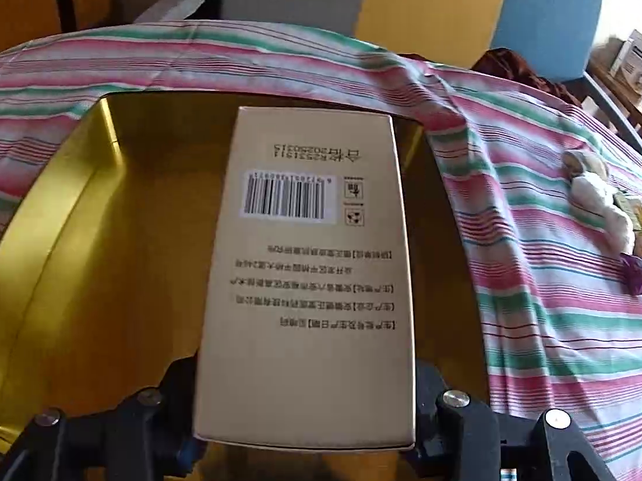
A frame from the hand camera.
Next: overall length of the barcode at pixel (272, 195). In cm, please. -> 2.4 cm
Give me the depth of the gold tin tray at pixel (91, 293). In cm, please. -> 20.5 cm
